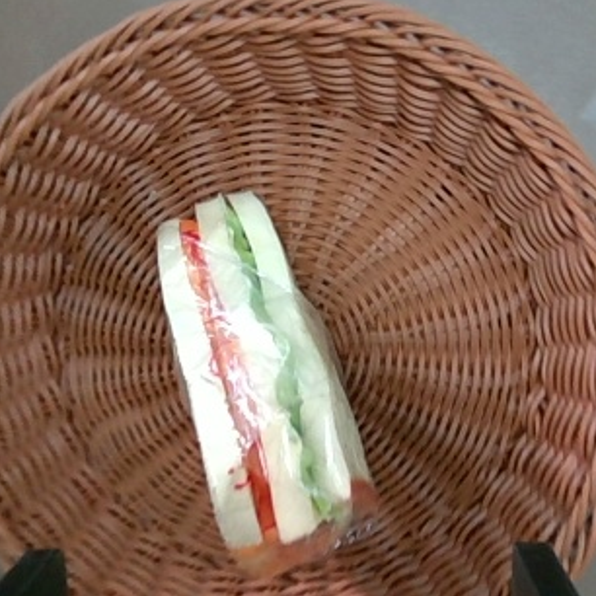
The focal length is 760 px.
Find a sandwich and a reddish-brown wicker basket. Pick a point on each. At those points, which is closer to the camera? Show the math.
Sandwich: pixel (260, 386), depth ≈ 25.7 cm
Reddish-brown wicker basket: pixel (491, 308), depth ≈ 33.1 cm
Comparison: 25.7 < 33.1
Answer: sandwich
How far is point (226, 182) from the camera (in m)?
0.335
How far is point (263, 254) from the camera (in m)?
0.294
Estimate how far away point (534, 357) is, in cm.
33.3
